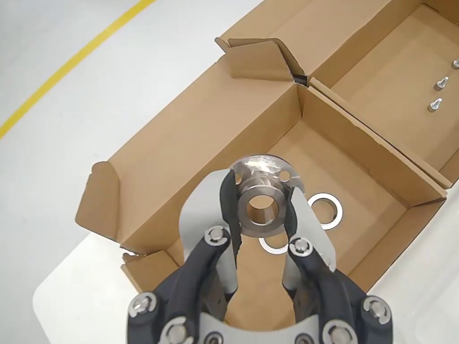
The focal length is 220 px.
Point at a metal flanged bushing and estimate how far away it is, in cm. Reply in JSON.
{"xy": [266, 180], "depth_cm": 12.6}
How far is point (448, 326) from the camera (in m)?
0.25
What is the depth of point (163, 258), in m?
0.29
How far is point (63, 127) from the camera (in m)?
1.26
